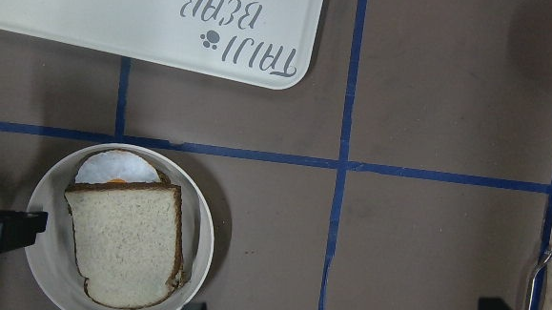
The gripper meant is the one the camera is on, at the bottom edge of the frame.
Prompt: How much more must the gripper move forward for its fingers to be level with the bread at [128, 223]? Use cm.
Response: Around 28.7 centimeters

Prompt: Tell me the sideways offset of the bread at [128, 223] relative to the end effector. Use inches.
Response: 7.7 inches left

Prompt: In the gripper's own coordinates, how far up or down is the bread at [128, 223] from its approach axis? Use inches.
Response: 2.0 inches down

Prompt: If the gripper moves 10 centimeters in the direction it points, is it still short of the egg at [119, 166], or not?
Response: Yes

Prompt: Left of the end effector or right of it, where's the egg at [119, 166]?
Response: Left

